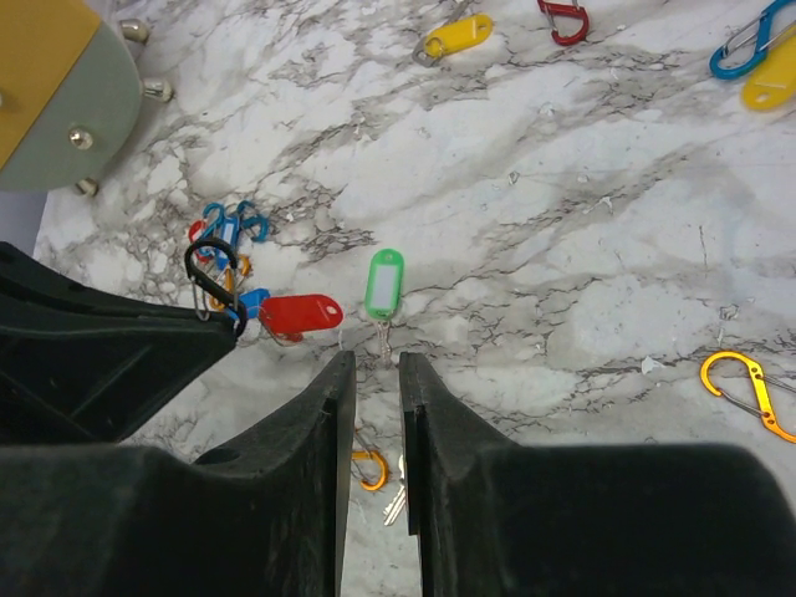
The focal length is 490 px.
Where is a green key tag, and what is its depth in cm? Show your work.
Location: (382, 295)
Edges: (379, 320), (390, 249)
Apparent size = sqrt((390 - 379)**2 + (320 - 249)**2) = 72 px
True size ~ 4.9 cm
Distance = focal length * true size / apparent size = 490 * 4.9 / 72 = 33.3 cm
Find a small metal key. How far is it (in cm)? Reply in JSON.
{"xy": [396, 506], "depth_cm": 29.7}
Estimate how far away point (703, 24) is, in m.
0.259
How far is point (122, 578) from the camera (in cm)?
3.0
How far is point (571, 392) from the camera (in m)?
0.258
